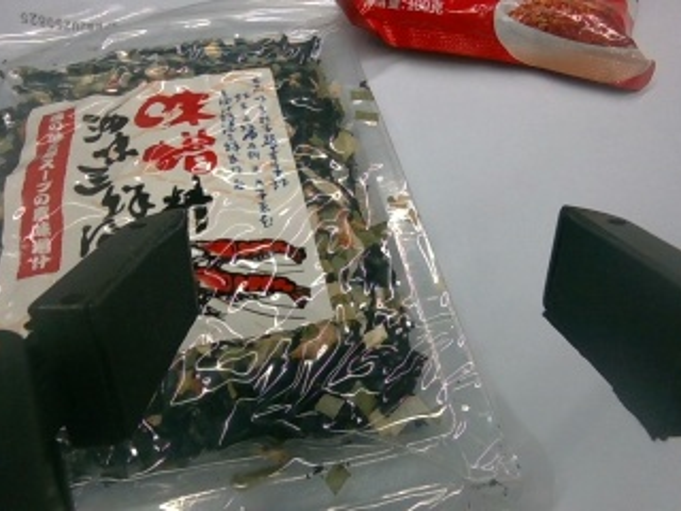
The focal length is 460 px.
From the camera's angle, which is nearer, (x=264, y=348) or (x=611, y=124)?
(x=264, y=348)

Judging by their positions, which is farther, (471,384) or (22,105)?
(22,105)

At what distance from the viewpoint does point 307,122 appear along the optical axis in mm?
182

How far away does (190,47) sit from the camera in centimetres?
20.7

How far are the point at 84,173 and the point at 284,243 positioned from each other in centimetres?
7.8

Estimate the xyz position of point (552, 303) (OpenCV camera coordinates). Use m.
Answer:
(0.045, 0.010, 0.098)

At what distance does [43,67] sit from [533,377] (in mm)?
234

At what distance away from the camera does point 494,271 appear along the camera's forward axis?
0.16 m

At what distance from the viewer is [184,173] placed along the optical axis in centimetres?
16.4

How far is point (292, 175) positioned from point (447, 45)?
0.11 meters

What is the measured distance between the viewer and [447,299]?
0.472 feet

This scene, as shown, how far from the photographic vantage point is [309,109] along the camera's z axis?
0.612 ft

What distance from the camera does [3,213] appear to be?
153 mm

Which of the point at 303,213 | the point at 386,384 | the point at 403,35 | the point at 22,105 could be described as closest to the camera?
the point at 386,384

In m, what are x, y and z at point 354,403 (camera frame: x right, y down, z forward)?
(0.004, 0.041, 0.127)

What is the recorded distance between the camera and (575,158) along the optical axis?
18.8 centimetres

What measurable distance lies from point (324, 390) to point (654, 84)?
209mm

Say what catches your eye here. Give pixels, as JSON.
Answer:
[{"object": "seaweed packet", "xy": [201, 254]}]
